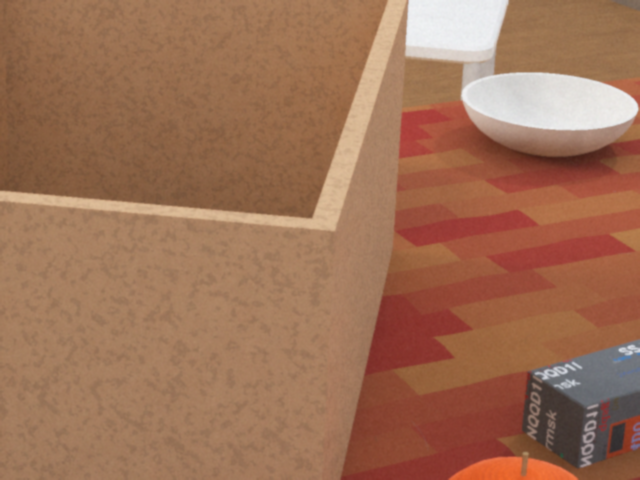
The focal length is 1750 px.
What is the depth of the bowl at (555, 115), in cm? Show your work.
Actual size ≈ 12.2 cm
Opposite edges: (465, 108), (632, 122)
Apparent size = √((632 - 465)² + (122 - 108)²) = 168 px
Distance = focal length · actual size / apparent size = 1750 · 12.2 / 168 = 127.1 cm
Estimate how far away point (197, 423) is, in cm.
75.2
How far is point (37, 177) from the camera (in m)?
1.12
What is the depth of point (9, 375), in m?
0.75
